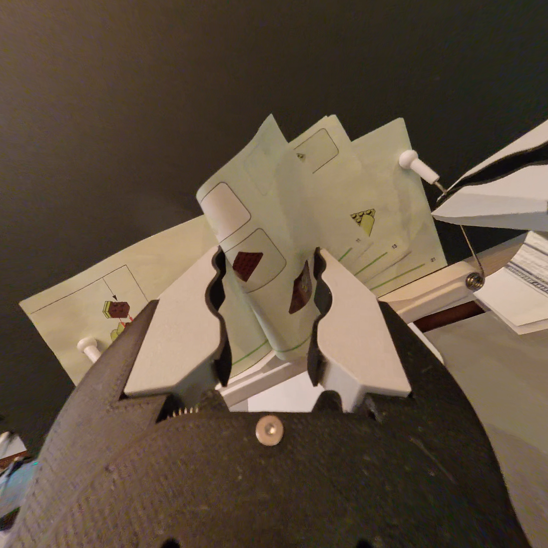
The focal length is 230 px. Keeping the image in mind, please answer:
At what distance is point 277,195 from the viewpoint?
0.127 metres

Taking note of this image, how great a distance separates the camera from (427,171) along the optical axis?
0.138 m

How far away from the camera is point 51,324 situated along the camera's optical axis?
0.487 ft

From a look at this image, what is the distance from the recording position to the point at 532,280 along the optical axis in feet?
0.916

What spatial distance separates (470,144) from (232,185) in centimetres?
16.0

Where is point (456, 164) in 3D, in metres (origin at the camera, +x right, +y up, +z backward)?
(0.121, 0.072, -0.152)

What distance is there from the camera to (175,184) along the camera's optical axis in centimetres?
13.9

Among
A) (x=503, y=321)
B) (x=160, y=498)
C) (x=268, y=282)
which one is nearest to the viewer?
(x=160, y=498)

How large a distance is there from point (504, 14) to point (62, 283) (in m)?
0.316

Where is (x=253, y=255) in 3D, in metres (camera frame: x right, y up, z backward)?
(-0.011, 0.010, -0.118)

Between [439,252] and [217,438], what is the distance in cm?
17.7

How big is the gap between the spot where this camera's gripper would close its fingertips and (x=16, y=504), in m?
0.435

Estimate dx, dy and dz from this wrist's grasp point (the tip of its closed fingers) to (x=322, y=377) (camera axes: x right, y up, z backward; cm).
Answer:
(1.6, -4.8, 7.8)

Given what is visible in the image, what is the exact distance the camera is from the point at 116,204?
0.139m

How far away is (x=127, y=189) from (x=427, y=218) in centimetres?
19.4

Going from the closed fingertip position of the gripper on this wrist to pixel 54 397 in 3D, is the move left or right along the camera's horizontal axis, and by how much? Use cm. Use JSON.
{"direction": "left", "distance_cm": 14.8}

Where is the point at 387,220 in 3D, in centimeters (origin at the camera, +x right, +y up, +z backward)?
(7.6, 3.6, -15.3)

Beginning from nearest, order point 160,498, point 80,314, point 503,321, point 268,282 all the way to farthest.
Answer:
1. point 160,498
2. point 268,282
3. point 80,314
4. point 503,321

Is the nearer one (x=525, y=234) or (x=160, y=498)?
(x=160, y=498)

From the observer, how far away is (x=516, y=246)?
16.6 cm

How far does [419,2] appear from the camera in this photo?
5.24 inches

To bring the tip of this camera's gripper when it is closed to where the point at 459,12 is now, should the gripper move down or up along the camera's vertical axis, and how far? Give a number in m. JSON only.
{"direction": "up", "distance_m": 0.140}

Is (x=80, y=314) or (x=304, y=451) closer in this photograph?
(x=304, y=451)

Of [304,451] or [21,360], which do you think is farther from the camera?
[21,360]

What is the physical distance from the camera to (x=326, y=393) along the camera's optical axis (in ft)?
0.203

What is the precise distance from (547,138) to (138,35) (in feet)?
0.669

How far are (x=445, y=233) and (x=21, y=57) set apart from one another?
270 mm
